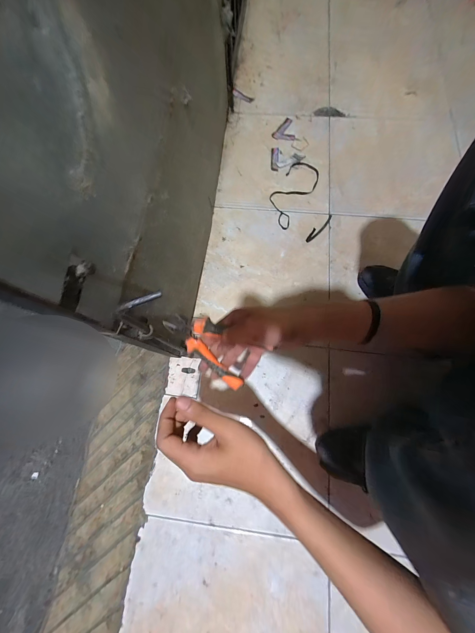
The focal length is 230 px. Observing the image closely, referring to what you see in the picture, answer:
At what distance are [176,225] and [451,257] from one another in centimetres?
45.0

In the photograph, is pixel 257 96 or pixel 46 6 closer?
pixel 46 6

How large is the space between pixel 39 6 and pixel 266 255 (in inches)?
22.27

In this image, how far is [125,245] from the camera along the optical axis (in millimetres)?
258

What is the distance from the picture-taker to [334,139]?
2.539 ft

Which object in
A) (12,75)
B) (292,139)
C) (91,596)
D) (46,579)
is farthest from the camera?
(292,139)

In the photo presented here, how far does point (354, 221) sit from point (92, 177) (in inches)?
27.44

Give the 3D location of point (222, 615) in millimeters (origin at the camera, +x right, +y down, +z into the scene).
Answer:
(-29, 571, 450)

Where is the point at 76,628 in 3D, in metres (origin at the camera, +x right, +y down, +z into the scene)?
(-0.341, 0.658, 0.496)

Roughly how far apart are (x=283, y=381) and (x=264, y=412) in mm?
86

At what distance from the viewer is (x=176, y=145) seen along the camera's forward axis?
375 mm

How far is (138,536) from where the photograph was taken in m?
0.50

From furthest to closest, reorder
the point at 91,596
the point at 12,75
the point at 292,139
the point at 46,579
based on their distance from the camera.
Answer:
the point at 292,139 → the point at 46,579 → the point at 91,596 → the point at 12,75

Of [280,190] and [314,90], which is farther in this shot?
[314,90]

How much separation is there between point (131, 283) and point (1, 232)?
0.420ft

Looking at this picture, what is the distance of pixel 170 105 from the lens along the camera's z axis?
0.34 meters

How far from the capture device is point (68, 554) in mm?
552

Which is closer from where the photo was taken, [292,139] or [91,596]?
[91,596]

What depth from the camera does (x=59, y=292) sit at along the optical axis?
7.14 inches

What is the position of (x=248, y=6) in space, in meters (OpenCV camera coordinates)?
(0.039, -1.126, 0.839)

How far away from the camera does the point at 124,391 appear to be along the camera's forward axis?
628 mm

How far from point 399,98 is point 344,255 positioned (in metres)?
0.67

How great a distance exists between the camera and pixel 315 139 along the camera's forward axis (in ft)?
2.54
